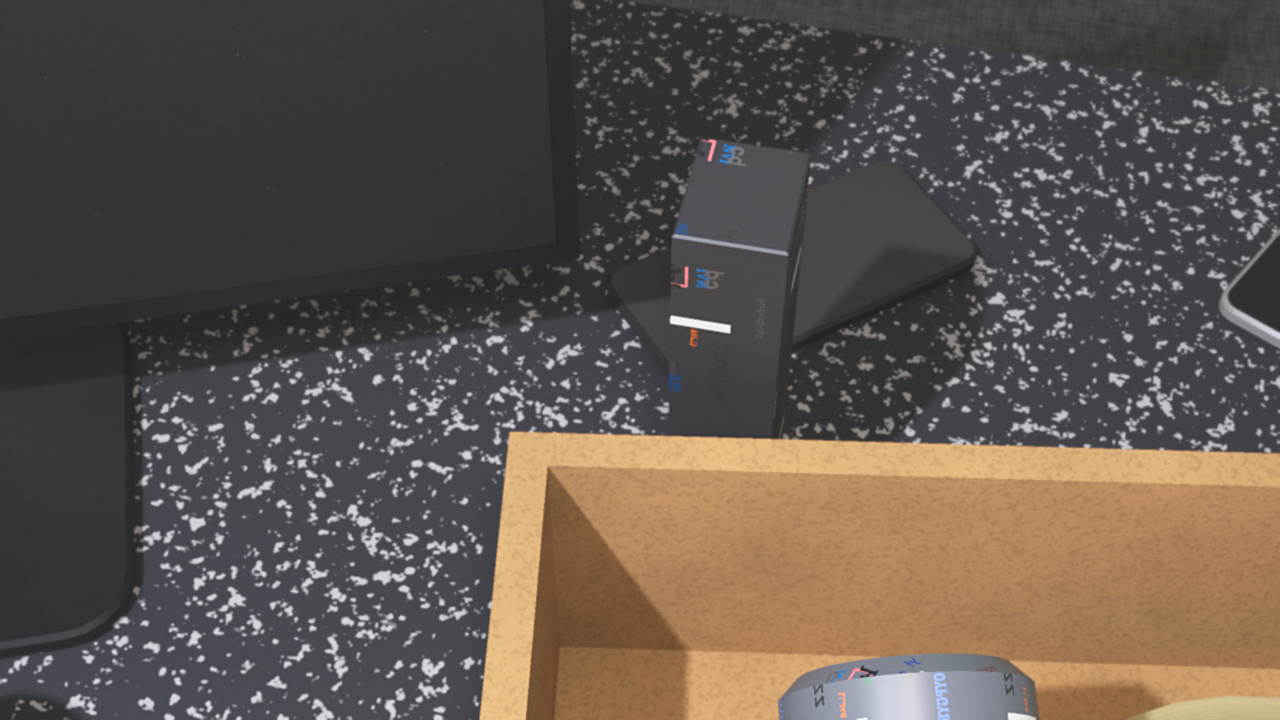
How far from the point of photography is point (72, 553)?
27.64 inches

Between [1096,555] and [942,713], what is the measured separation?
16.5cm

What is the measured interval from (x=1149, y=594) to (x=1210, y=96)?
343 millimetres

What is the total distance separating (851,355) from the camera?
2.558 feet

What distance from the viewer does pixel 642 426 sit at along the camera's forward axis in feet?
2.476

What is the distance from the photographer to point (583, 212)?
83.6cm

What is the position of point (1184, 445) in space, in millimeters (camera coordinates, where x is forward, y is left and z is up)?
(748, -229, -36)

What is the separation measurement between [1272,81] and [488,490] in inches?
52.36

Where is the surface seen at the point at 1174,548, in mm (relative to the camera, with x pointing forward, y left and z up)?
(617, -185, -65)

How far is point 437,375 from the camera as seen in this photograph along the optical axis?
0.773 meters

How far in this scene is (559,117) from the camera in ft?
2.077

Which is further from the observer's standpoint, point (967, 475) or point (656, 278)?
point (656, 278)

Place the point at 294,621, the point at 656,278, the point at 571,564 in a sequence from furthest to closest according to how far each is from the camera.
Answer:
the point at 656,278, the point at 294,621, the point at 571,564

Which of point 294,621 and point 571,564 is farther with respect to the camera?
point 294,621

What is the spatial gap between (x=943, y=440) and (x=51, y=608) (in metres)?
0.365

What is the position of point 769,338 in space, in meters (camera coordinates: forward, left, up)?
(0.591, -0.043, 0.007)

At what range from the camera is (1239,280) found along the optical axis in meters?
0.797

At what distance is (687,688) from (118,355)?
28.9cm

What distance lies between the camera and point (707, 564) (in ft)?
2.084

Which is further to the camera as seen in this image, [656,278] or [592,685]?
[656,278]

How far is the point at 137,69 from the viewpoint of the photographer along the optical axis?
582mm

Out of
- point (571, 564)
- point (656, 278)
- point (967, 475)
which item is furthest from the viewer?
point (656, 278)

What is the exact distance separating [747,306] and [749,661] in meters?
0.165
